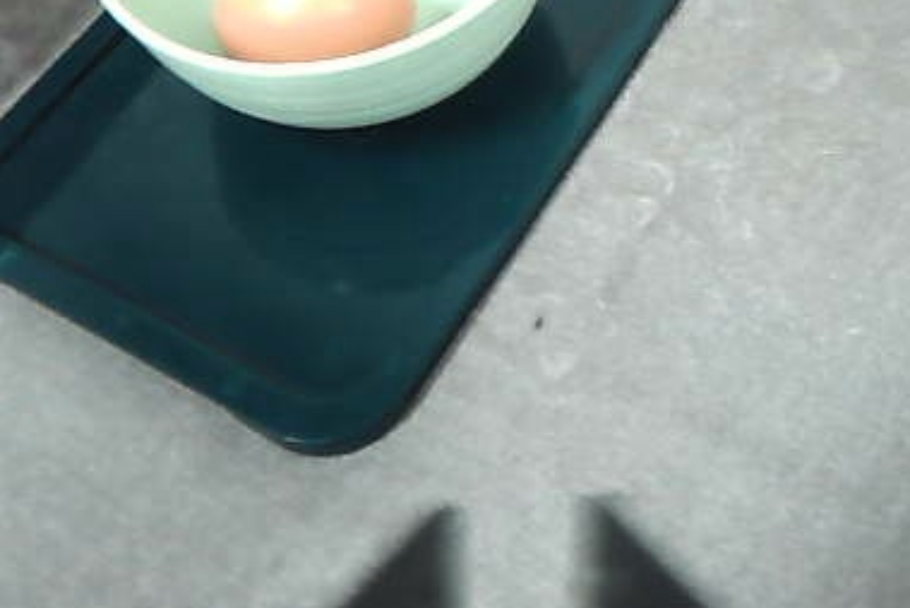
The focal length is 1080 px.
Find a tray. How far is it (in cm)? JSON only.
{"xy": [296, 272], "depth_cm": 30.5}
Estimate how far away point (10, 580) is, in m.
0.274
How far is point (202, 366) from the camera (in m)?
0.288
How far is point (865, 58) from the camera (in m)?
0.330
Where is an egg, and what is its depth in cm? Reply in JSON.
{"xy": [308, 1], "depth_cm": 29.5}
